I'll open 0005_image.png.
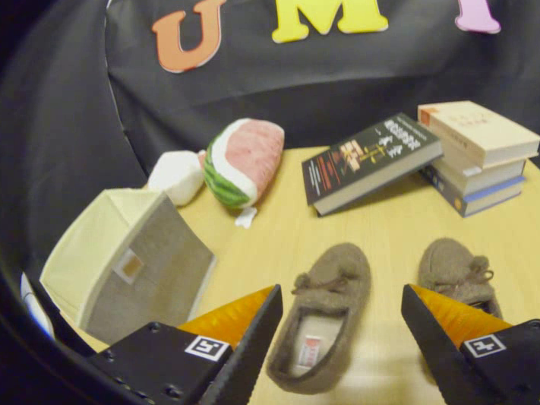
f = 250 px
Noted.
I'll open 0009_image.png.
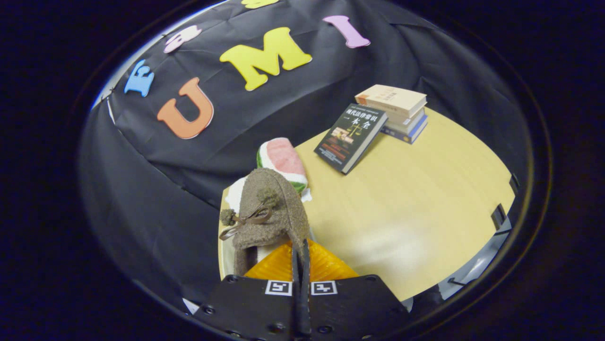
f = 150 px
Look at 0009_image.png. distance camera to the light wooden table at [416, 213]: 0.295 m
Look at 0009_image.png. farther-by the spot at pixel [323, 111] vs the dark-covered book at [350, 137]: 0.230 m
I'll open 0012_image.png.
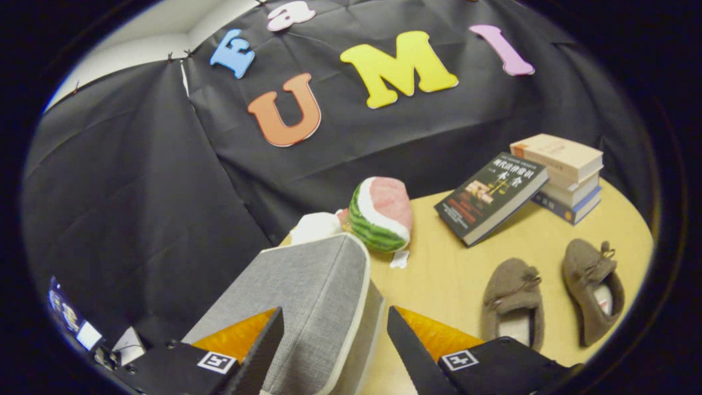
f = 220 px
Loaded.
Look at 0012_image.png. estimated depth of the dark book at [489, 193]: 0.419 m
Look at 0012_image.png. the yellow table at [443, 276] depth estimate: 0.352 m
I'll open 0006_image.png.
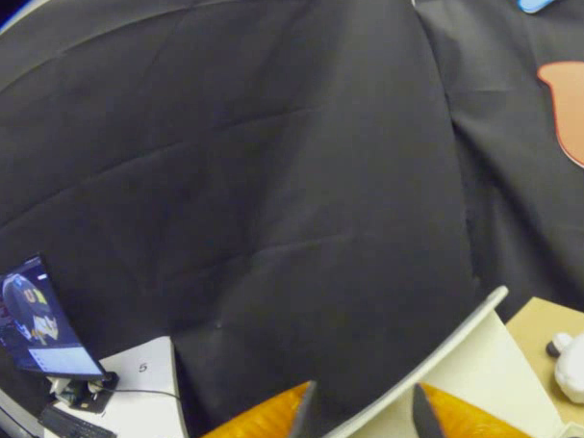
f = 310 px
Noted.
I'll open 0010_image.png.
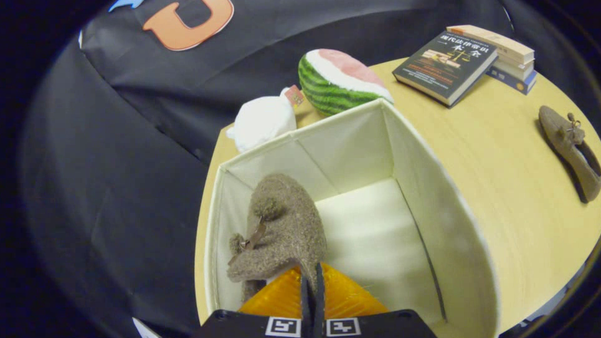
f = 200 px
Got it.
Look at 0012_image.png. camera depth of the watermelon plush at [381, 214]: 0.451 m
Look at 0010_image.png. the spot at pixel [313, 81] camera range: 0.339 m
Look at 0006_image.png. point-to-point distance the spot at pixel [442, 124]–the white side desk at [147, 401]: 1.190 m
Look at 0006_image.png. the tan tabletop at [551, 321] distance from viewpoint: 0.474 m
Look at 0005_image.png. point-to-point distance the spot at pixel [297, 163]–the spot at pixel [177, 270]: 0.439 m
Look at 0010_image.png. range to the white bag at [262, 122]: 0.359 m
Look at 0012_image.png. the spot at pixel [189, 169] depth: 0.810 m
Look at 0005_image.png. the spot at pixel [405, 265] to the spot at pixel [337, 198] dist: 0.179 m
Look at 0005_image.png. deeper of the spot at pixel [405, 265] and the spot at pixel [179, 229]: the spot at pixel [179, 229]
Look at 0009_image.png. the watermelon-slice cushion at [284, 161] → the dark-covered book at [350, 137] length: 0.240 m
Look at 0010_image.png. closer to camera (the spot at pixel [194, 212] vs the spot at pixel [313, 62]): the spot at pixel [313, 62]
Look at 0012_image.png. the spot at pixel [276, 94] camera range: 0.764 m
